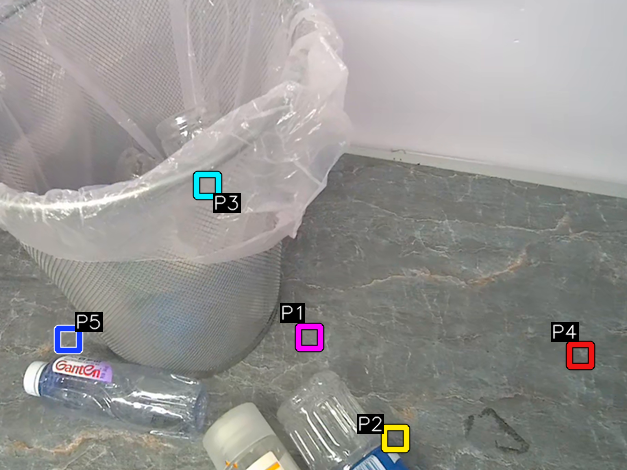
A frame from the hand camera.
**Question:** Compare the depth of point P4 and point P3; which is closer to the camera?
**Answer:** point P3

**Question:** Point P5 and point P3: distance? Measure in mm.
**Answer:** 341

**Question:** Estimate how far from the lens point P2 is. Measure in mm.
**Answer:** 436

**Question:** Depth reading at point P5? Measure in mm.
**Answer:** 468

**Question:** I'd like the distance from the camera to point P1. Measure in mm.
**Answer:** 489

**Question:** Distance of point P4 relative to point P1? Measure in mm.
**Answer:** 246

